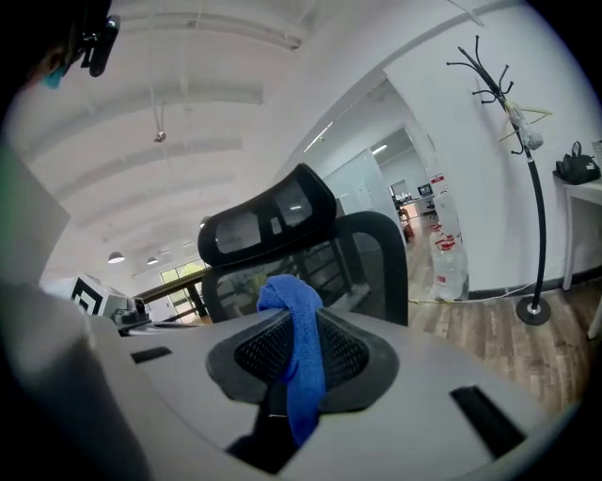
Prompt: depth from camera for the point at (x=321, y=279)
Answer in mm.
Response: Approximately 288 mm.

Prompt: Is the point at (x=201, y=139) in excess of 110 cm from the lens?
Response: yes

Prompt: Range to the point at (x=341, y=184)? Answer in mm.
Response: The depth is 3672 mm.

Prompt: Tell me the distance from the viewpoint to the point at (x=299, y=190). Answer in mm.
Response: Its depth is about 267 mm.

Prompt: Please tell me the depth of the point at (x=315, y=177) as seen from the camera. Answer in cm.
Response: Roughly 23 cm from the viewpoint.

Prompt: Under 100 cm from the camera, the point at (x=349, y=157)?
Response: no

